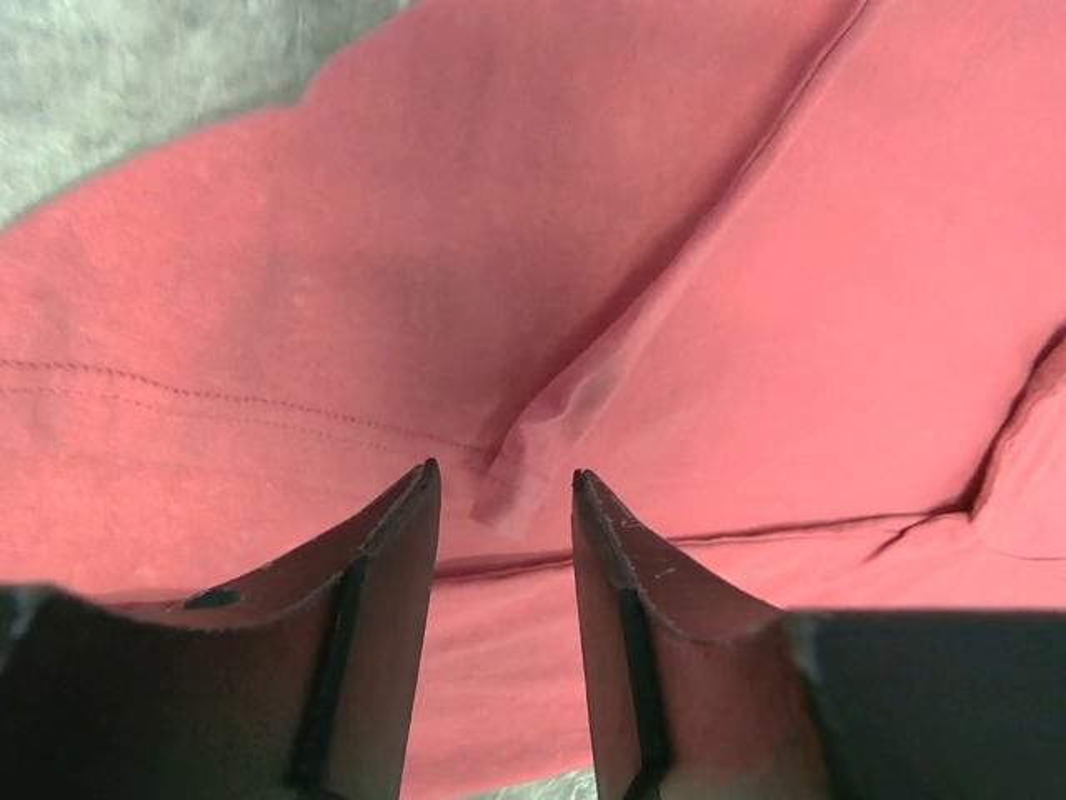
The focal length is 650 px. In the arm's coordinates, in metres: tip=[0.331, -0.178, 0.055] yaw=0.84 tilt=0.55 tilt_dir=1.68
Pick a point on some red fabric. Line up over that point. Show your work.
Red fabric: pixel (720, 254)
Where the gripper would land: (453, 402)
Offset right in the picture ≈ 0.082 m
Offset up in the picture ≈ 0.036 m
Picture right, in the arm's axes = (cos(yaw), sin(yaw)) = (cos(0.84), sin(0.84)) = (0.667, 0.745)
Picture up, in the arm's axes = (-sin(yaw), cos(yaw)) = (-0.745, 0.667)
Move = offset right · picture right + offset up · picture up = 0.082 · (0.667, 0.745) + 0.036 · (-0.745, 0.667) = (0.028, 0.085) m
Goal = tip + move = (0.331, -0.178) + (0.028, 0.085) = (0.359, -0.093) m
Distance to move = √(0.028² + 0.085²) = 0.089 m
Lined up to begin with (within 0.02 m)? 0.089 ≥ 0.02, so no
